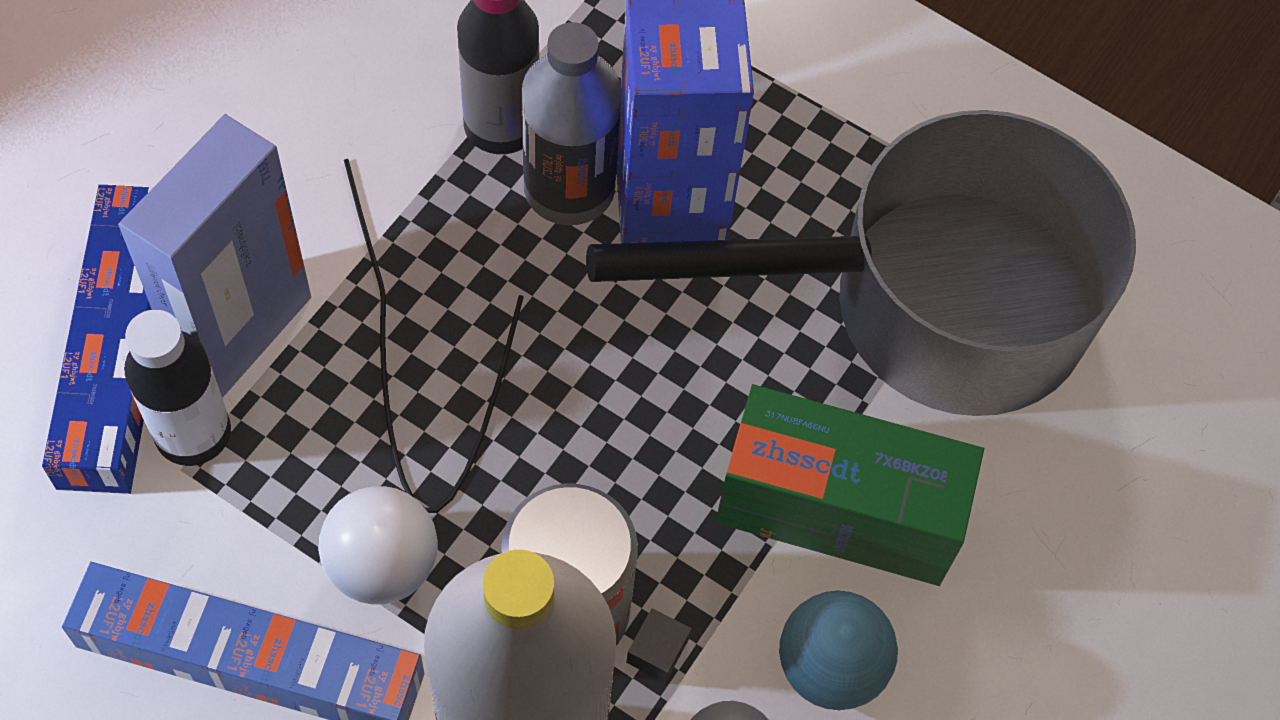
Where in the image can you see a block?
(658,645)

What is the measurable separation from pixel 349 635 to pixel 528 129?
328 millimetres

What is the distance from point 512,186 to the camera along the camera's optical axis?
1.235m

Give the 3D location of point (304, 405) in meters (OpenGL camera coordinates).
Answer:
(-0.209, -0.028, -1.156)

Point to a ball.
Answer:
(378, 545)

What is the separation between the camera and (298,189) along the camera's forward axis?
48.28 inches

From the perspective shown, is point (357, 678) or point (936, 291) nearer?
point (357, 678)

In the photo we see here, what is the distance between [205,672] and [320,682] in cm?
6.7

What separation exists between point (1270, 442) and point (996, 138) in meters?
0.259

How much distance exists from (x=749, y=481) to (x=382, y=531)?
211 mm

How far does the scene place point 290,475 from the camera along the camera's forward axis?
1134 millimetres

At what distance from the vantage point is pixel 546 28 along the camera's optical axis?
129.5cm

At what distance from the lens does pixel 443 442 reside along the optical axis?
114.9 cm

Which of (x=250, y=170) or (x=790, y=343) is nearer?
(x=250, y=170)

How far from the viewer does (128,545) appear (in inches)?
43.68

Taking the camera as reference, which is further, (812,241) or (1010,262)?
(1010,262)

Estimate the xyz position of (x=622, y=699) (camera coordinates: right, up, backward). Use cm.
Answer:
(-1.0, -19.8, -108.1)

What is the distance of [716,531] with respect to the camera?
1.131 m

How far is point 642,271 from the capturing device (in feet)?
3.538
